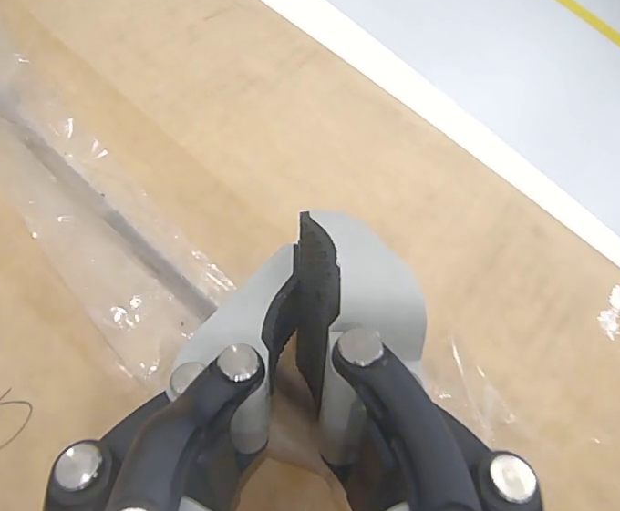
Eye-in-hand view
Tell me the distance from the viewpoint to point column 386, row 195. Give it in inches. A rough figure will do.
Its depth is about 6 in.
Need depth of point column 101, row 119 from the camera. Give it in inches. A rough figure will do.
Roughly 6 in.
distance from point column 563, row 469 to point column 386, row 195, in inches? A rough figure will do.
Around 4 in, point to point.
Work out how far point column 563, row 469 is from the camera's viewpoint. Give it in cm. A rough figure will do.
Close to 13 cm.
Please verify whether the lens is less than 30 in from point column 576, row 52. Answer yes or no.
no
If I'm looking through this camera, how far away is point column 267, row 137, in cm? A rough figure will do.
That's 16 cm.
